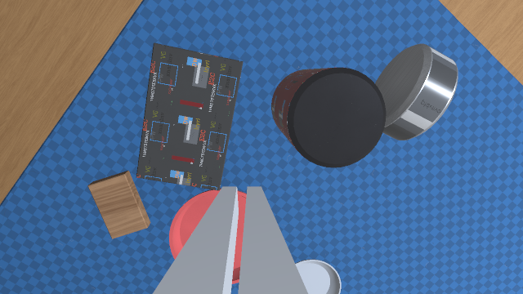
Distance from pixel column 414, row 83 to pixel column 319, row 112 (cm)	9.4
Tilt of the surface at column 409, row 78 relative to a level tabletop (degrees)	90
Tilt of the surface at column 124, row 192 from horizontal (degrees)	0
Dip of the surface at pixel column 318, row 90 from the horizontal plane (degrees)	0
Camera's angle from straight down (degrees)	13
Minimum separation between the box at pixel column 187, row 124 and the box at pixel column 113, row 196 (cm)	1.8
